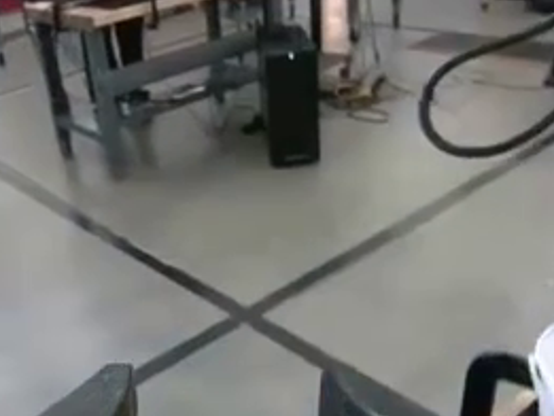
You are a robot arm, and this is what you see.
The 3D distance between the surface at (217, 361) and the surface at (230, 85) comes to 215.7 cm.
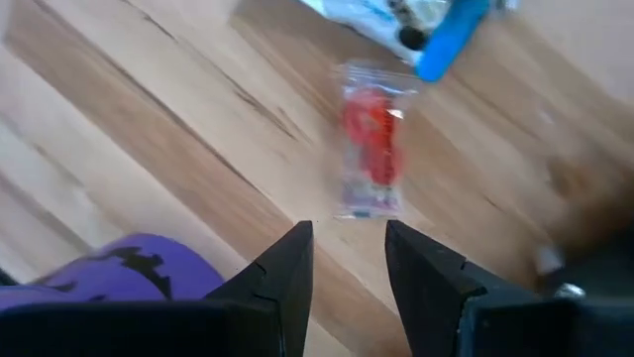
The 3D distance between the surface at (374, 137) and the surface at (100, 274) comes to 15.4 cm.
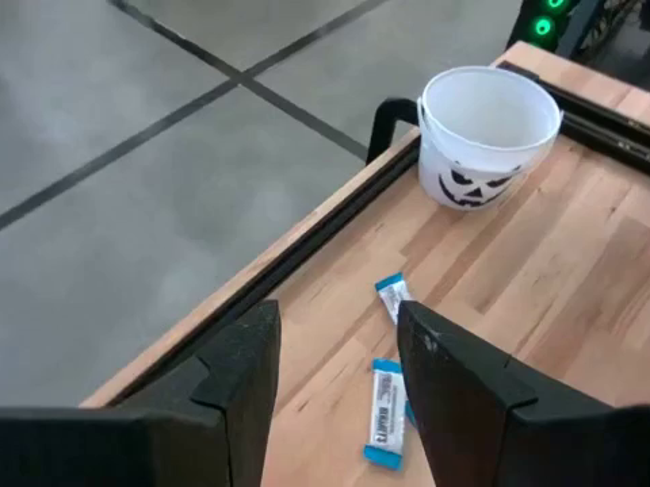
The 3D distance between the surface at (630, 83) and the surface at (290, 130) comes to 153.7 cm.
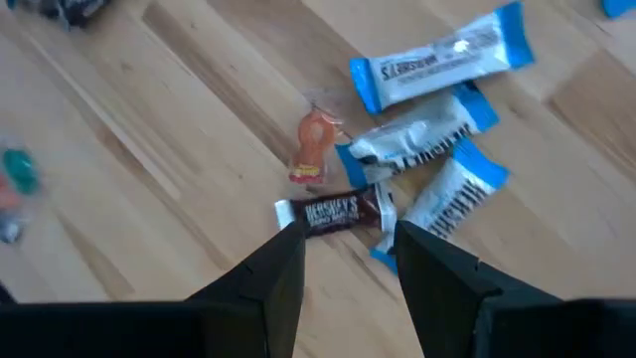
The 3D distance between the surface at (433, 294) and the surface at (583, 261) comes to 16.0 cm.
